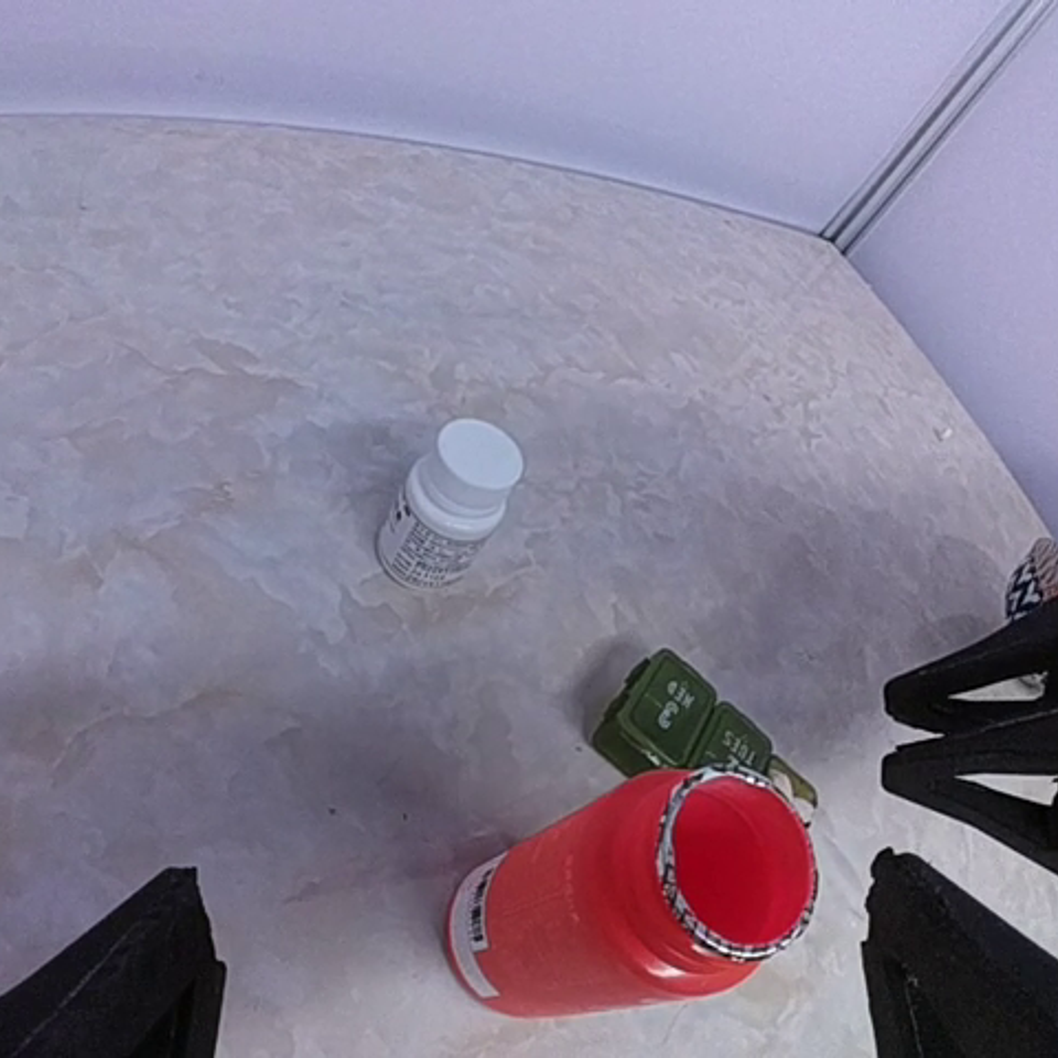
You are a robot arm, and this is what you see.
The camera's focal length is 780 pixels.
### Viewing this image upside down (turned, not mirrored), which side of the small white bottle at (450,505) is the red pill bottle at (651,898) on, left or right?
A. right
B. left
B

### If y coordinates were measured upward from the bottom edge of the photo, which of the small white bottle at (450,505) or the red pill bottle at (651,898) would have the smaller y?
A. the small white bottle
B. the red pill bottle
B

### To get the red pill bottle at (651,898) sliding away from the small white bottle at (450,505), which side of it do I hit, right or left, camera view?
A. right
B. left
B

